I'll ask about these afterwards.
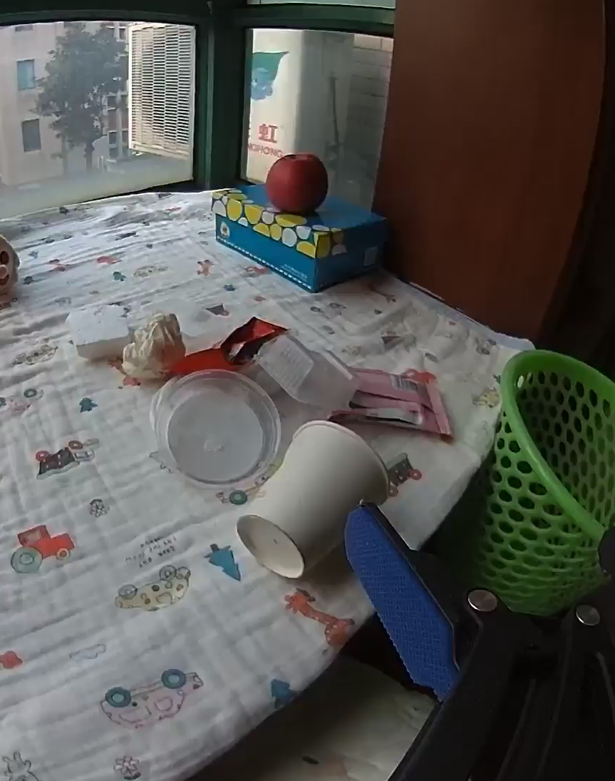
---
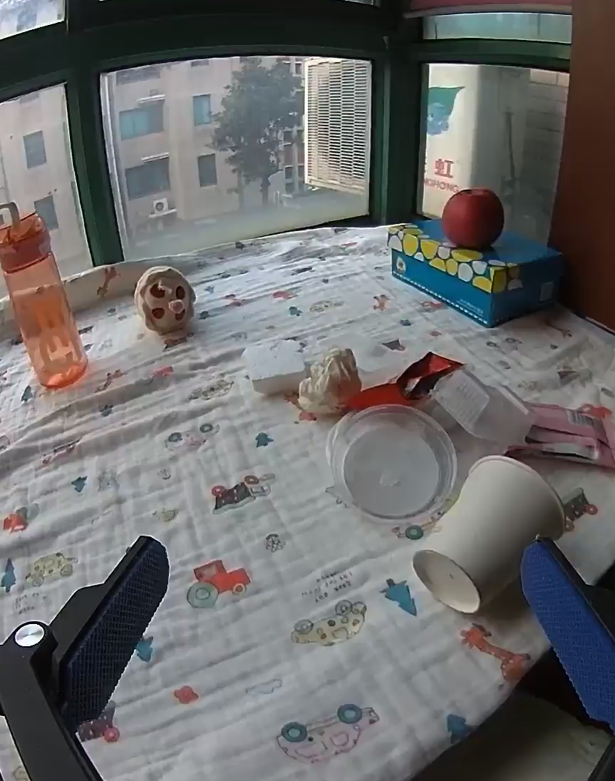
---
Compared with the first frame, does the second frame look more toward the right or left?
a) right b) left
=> b) left
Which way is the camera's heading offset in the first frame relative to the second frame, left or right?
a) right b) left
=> a) right
